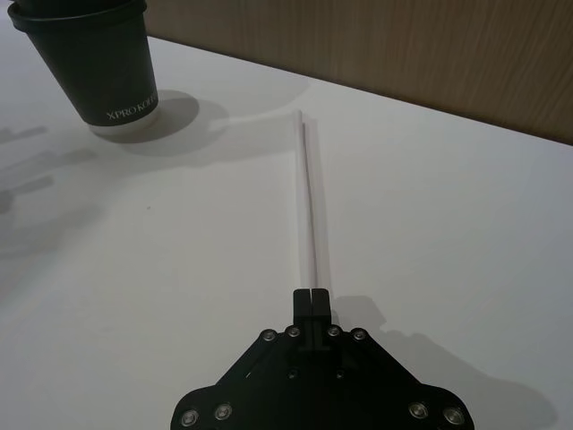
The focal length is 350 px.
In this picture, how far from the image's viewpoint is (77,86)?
0.846 feet

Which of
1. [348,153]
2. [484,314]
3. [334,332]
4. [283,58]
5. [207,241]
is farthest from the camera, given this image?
[283,58]

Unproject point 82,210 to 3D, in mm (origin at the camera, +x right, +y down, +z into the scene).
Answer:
(-138, -3, 236)

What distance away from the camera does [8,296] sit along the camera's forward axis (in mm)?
190

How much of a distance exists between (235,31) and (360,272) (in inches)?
12.68

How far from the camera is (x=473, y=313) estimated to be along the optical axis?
0.181m

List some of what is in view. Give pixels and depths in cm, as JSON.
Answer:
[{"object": "straw", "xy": [303, 199], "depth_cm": 24.0}]

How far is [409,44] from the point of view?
29.9cm

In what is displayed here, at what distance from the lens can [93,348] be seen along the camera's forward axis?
6.64 inches

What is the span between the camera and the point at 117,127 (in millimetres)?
288

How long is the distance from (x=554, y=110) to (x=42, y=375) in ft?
1.220

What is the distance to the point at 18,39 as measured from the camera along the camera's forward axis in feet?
1.548

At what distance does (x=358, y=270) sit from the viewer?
20.0 centimetres

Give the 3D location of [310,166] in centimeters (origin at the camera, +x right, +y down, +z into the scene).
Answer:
(1.7, -3.7, 26.5)

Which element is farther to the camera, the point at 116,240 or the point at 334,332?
the point at 116,240

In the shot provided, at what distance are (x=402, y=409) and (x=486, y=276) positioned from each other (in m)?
0.125

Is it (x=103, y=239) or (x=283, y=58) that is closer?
(x=103, y=239)

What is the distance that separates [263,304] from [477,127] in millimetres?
237
